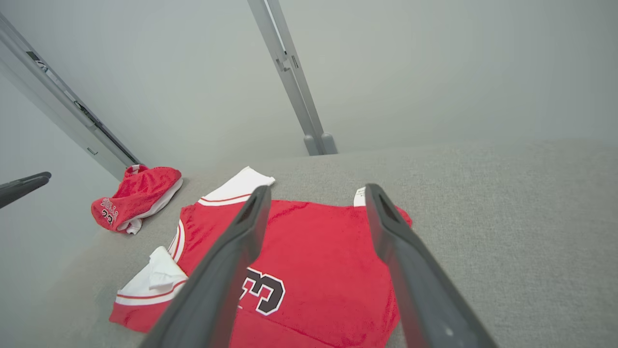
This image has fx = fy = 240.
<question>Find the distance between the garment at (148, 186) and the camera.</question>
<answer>Approx. 55.0 centimeters</answer>
